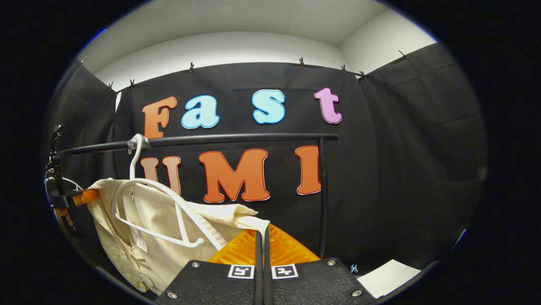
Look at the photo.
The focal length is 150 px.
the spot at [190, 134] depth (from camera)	30.8 inches
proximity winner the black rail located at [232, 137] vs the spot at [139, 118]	the black rail located at [232, 137]
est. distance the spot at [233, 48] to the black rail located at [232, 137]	47.7 inches
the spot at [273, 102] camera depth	33.8 inches
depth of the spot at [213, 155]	30.8 inches
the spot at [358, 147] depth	35.0 inches
